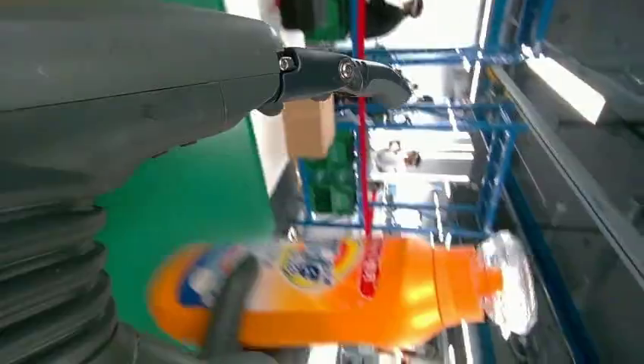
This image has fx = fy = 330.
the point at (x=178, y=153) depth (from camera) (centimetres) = 51.5
